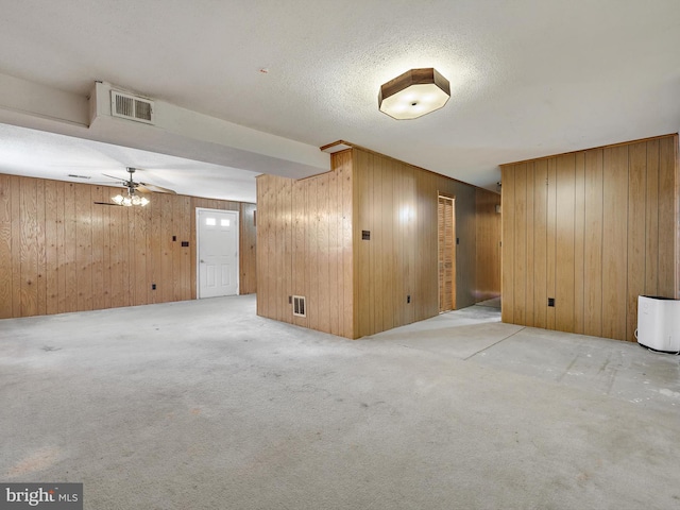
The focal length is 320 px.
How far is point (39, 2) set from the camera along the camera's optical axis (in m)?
1.68

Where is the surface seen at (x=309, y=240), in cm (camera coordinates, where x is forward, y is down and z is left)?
(474, -22, 46)

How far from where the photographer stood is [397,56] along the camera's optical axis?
7.07ft

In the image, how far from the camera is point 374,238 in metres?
4.40

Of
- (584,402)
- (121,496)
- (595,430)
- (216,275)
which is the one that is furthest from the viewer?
(216,275)

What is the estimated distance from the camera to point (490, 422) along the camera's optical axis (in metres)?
2.08

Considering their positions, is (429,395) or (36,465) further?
(429,395)

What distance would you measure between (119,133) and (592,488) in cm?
408

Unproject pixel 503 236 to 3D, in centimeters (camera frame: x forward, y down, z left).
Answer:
(498, -29, -258)

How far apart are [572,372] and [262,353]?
122 inches

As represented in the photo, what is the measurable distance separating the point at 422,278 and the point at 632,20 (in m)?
3.87

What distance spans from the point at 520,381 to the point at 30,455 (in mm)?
3419

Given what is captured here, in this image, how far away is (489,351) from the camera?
3566 mm

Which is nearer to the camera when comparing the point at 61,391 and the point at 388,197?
the point at 61,391

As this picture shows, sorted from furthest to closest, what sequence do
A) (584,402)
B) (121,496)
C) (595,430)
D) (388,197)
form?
(388,197) > (584,402) > (595,430) > (121,496)

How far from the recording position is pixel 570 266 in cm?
437

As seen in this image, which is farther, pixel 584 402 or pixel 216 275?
pixel 216 275

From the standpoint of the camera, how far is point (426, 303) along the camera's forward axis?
535 centimetres

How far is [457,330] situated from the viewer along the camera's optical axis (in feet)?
14.8

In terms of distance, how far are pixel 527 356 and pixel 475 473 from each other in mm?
2199

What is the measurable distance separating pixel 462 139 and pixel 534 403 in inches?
112

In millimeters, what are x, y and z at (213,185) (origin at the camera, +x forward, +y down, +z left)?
(6410, -1416, 2583)

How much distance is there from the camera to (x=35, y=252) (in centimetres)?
572
